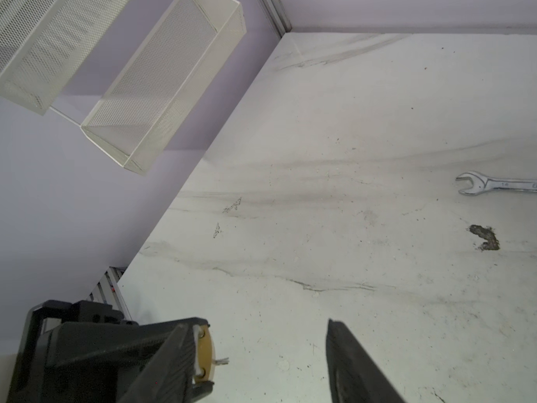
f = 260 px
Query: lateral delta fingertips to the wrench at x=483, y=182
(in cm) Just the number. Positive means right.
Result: 26.9
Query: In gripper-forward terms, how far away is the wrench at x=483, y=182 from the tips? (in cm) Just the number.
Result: 21.2
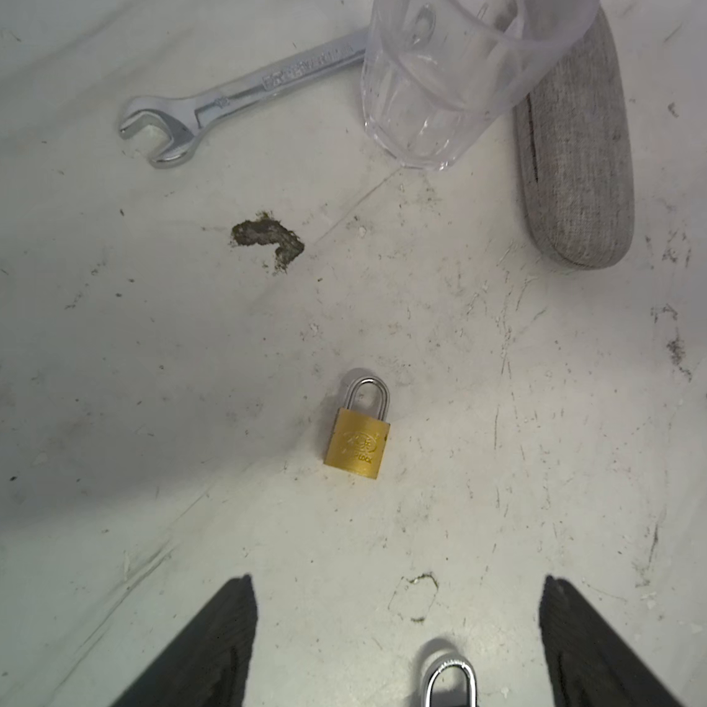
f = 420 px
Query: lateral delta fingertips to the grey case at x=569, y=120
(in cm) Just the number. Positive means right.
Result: 8.9
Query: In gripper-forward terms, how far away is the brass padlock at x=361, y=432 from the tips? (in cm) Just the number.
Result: 9.2
